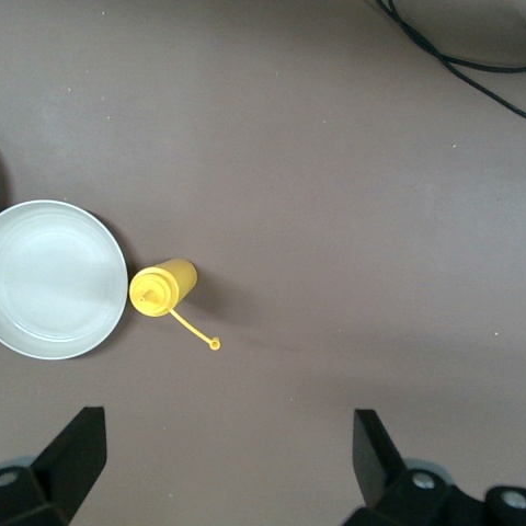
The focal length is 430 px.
In the wrist view, the vertical jog that puts the tool tip in line with the yellow squeeze bottle is 1.1 cm up.
Projected onto the approach axis, the distance from the fingertips to the yellow squeeze bottle comes to 23.6 cm.
With respect to the gripper tips, the lateral displacement of the yellow squeeze bottle is 8.4 cm left.
